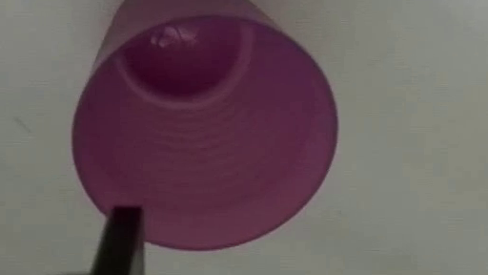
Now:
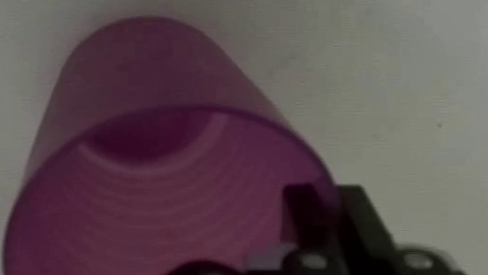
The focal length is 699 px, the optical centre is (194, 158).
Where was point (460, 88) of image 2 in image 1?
out of view
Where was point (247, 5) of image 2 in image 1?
[350, 14]
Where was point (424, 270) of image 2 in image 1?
on the gripper
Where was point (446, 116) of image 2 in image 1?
out of view
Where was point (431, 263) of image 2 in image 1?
on the gripper
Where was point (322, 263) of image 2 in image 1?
on the gripper
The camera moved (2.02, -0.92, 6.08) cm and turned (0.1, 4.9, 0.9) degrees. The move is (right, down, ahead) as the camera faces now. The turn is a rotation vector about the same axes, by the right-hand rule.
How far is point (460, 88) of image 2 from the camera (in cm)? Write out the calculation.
Match in image 1: out of view, so can't triangulate
Depth ≈ 24.3 cm
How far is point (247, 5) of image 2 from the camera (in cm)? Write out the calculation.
Match in image 1: (350, 14)
Lens distortion: small
Without the rotation = (350, 14) rotated by (-0.1, -4.9, -0.9) degrees = (286, 15)
Parallax in x = 286 - 247 = 39 px
Pixels from centre = 286 - 194 = 92 px
Depth = (focal length × move right - pixels from centre × move ahead) / parallax = (699 × 2.02 - 92 × 6.08) / 39 = (1411.98 - 559.36) / 39 = 852.62 / 39 = 21.9 cm
